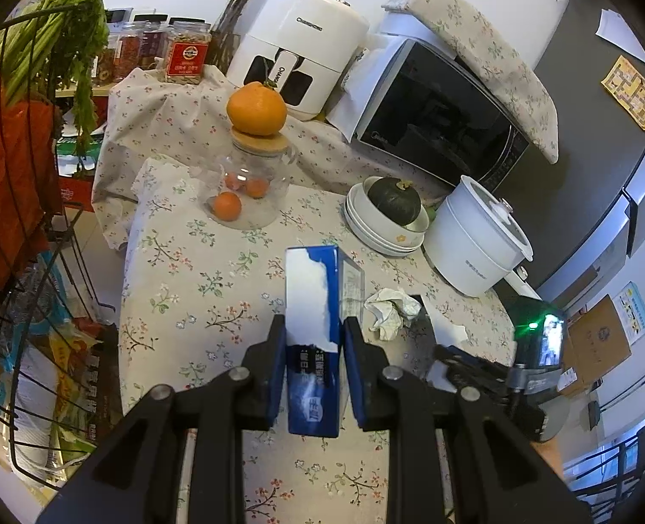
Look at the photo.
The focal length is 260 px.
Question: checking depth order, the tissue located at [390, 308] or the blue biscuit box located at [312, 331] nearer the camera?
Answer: blue biscuit box

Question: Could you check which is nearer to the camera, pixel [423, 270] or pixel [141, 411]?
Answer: pixel [141, 411]

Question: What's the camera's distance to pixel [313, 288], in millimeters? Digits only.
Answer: 108

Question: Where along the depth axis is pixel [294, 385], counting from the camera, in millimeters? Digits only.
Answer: 103

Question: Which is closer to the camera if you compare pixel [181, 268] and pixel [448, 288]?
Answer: pixel [181, 268]

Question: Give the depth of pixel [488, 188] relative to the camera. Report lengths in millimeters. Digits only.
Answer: 593

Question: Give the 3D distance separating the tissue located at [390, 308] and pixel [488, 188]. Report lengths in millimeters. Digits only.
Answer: 513

